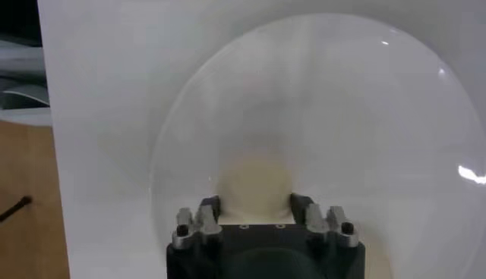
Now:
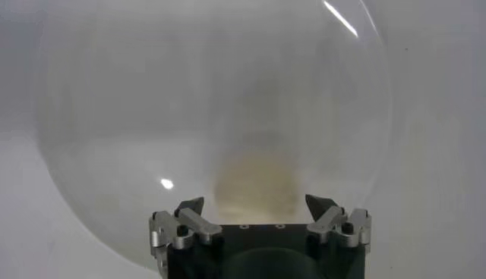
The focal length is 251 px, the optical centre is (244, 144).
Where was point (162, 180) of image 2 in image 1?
hidden
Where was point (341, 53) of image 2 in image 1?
[432, 125]
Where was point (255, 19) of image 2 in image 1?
[344, 99]
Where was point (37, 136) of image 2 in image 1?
[152, 223]
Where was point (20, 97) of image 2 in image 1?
[134, 184]
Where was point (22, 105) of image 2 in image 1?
[136, 191]
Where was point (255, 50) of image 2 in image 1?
[344, 128]
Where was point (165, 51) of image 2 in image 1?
[261, 136]
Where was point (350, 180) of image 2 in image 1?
[445, 250]
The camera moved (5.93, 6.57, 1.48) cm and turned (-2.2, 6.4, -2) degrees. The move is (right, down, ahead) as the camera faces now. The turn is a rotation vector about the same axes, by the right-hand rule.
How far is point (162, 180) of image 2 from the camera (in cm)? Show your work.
Same point in image 1: hidden, so can't triangulate
Estimated depth ~ 23.9 cm
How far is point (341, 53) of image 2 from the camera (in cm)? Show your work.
Same point in image 1: (432, 125)
Lens distortion: small
Without the rotation = (432, 125) rotated by (2.2, -6.4, 2) degrees = (393, 123)
Parallax in y = 123 - 53 = 70 px
Pixels from centre = 123 - 144 = -21 px
Depth = (focal length * move down - pixels from centre * move ahead) / parallax = (251 * 6.57 - (-21) * 1.48) / 70 = (1649.07 - (-31.08)) / 70 = 1680.15 / 70 = 24.0 cm
